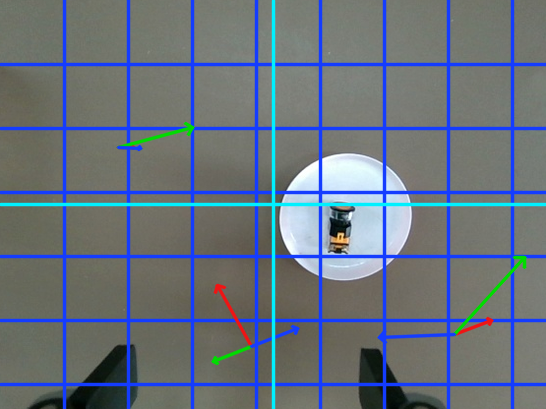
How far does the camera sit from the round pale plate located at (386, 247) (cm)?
55.1
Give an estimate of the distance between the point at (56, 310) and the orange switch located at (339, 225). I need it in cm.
47.3
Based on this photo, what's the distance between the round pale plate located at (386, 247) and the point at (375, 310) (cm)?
10.7
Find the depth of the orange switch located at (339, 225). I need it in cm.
51.7
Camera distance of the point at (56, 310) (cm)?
61.1
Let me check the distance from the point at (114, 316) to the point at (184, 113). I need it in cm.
34.2
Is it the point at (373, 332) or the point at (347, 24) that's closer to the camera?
point at (347, 24)
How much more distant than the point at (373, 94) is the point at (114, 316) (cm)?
9.3
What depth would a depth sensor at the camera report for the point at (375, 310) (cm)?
58.3
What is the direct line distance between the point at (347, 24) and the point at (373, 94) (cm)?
9.5
